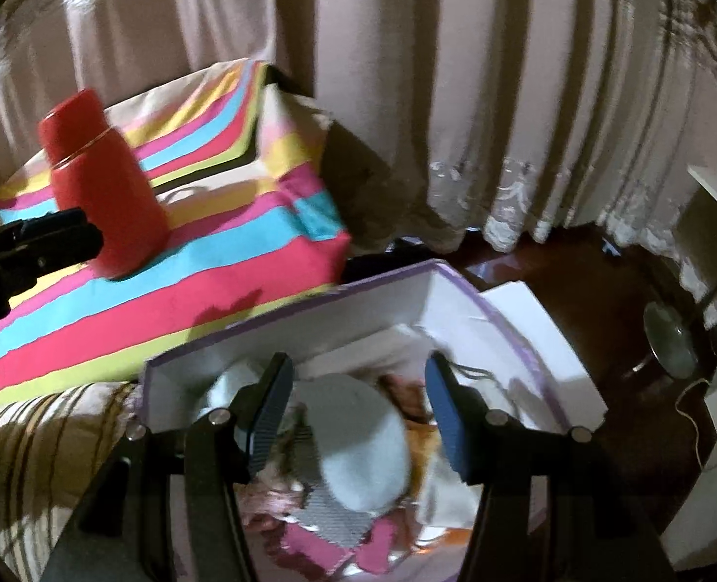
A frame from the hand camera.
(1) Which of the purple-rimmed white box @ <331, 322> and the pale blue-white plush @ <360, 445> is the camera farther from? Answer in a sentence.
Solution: The more distant is the purple-rimmed white box.
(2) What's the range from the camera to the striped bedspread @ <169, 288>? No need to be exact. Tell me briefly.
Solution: Somewhere near 28 cm.
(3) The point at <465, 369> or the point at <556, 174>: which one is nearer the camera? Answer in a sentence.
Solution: I'd say the point at <465, 369>.
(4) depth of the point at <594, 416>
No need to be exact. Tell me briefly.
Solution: Around 27 cm.
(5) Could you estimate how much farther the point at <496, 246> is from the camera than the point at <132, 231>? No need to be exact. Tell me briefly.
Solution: Around 74 cm deeper.
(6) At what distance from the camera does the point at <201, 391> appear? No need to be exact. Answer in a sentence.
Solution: It's 27 cm away.
